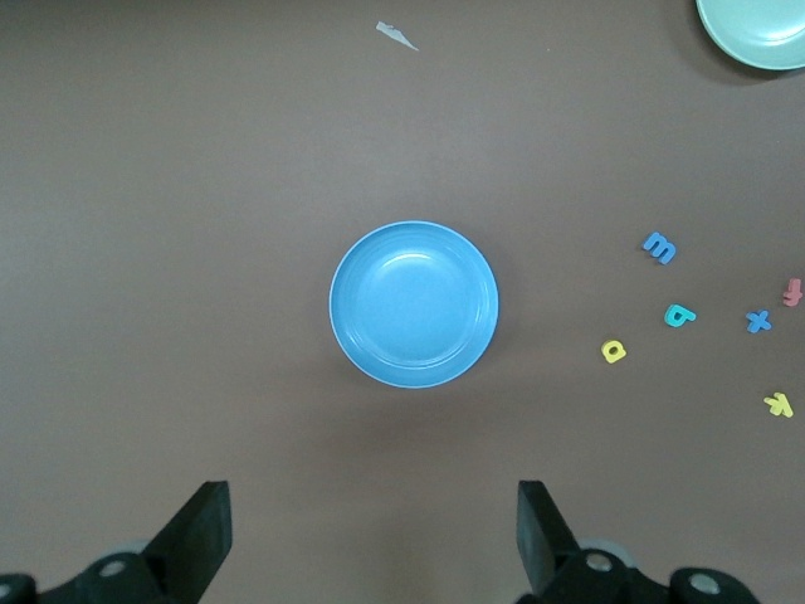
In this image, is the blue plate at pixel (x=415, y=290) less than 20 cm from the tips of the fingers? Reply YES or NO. NO
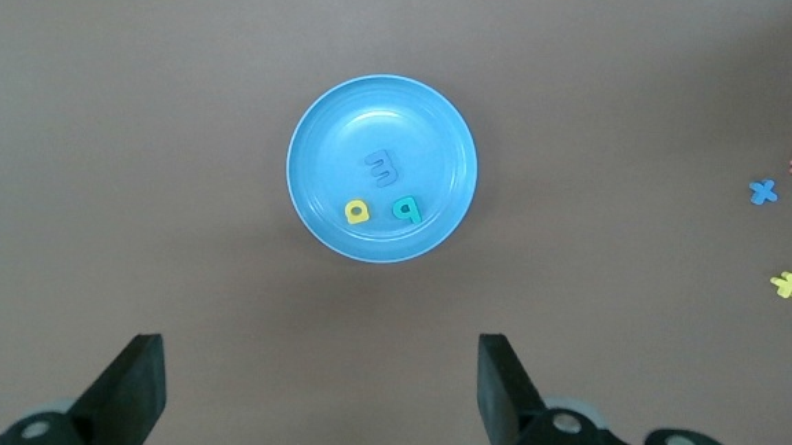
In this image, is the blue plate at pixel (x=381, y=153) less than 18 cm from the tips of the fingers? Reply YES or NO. NO
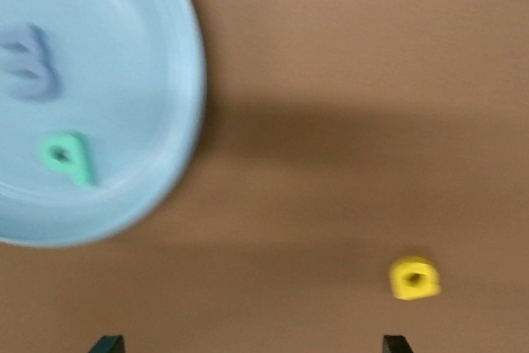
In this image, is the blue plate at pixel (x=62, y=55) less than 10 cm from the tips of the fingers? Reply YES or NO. NO
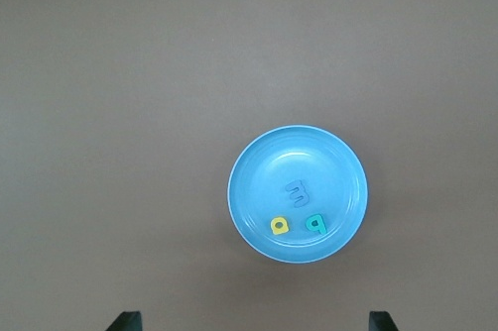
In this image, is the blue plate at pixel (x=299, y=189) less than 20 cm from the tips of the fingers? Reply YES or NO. NO
